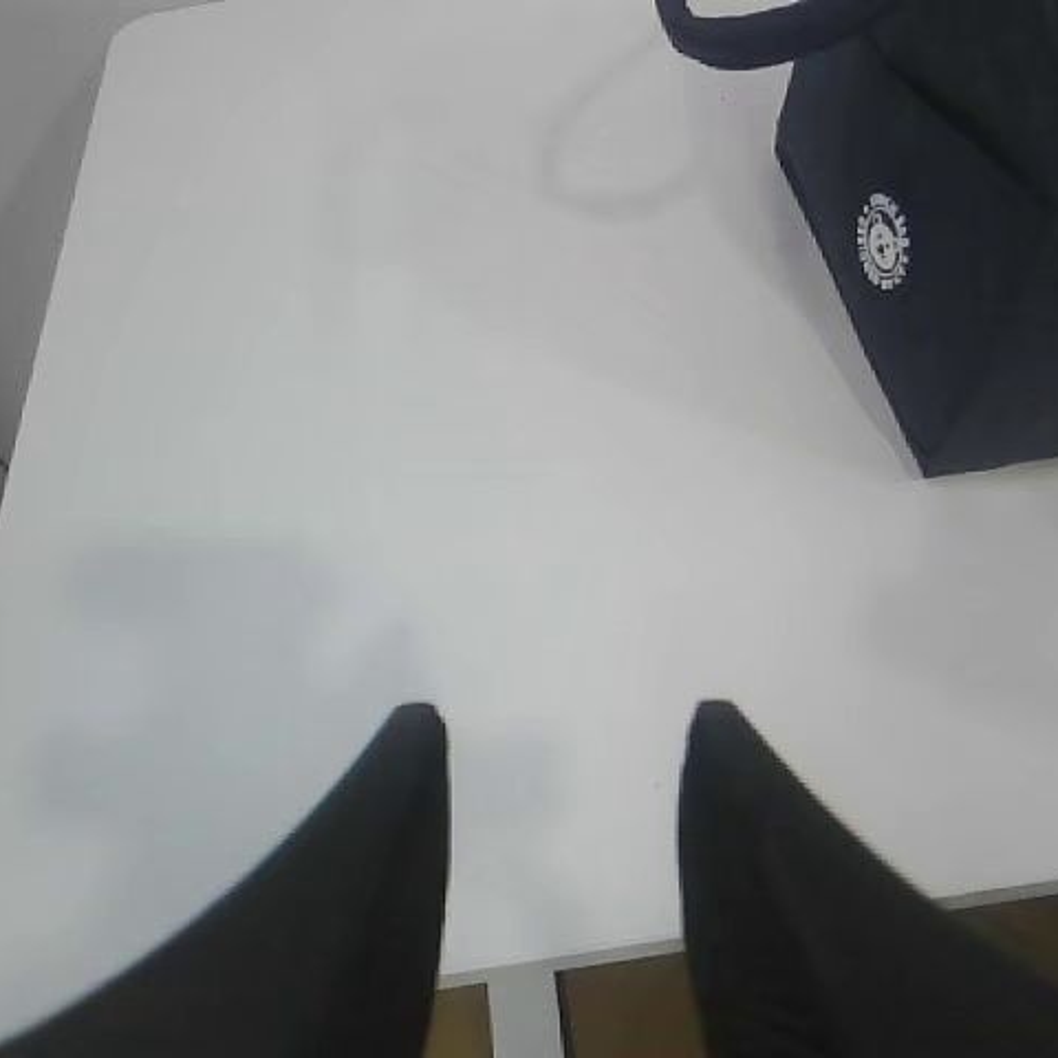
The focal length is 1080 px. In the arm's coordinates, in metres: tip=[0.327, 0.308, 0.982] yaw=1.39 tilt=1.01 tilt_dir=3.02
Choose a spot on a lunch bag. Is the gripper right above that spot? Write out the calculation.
Lunch bag: at (1028, 219)
Where the gripper would land: below the picture
Offset right in the picture ≈ 0.120 m
Offset up in the picture ≈ 0.199 m
Picture right, in the arm's axes = (cos(yaw), sin(yaw)) = (cos(1.39), sin(1.39)) = (0.180, 0.984)
Picture up, in the arm's axes = (-sin(yaw), cos(yaw)) = (-0.984, 0.180)
Move = offset right × picture right + offset up × picture up = 0.120 × (0.180, 0.984) + 0.199 × (-0.984, 0.180) = (-0.174, 0.154) m
Target = tip + move = (0.327, 0.308) + (-0.174, 0.154) = (0.153, 0.462) m
Length of the move = √((-0.174)² + 0.154²) = 0.232 m
Lined up (within 0.02 m)? 0.232 ≥ 0.02, so no
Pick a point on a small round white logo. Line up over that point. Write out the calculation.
Small round white logo: at (893, 241)
Where the gripper would land: below the picture
Offset right in the picture ≈ 0.099 m
Offset up in the picture ≈ 0.243 m
Picture right, in the arm's axes = (cos(yaw), sin(yaw)) = (cos(1.39), sin(1.39)) = (0.180, 0.984)
Picture up, in the arm's axes = (-sin(yaw), cos(yaw)) = (-0.984, 0.180)
Move = offset right × picture right + offset up × picture up = 0.099 × (0.180, 0.984) + 0.243 × (-0.984, 0.180) = (-0.221, 0.141) m
Target = tip + move = (0.327, 0.308) + (-0.221, 0.141) = (0.106, 0.449) m
Length of the move = √((-0.221)² + 0.141²) = 0.262 m
Lined up before moving (within 0.02 m)? 0.262 ≥ 0.02, so no
